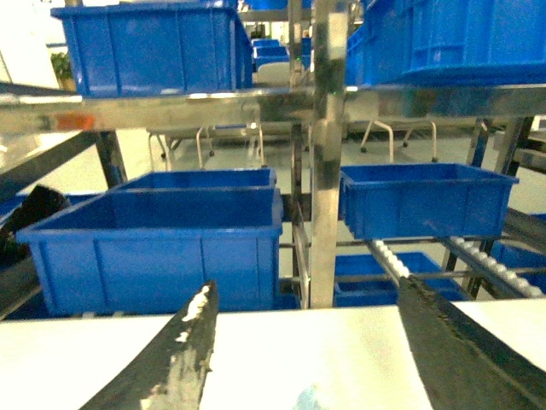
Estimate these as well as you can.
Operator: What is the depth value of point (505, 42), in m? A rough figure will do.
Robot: It's about 0.40 metres away.
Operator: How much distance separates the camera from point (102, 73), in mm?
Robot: Around 695 millimetres.
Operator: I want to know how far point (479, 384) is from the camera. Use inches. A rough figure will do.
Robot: Around 3 inches.
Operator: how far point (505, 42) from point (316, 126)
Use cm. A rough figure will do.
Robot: Just about 24 centimetres.
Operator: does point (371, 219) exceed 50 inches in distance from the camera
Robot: No
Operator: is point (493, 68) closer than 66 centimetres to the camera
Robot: Yes
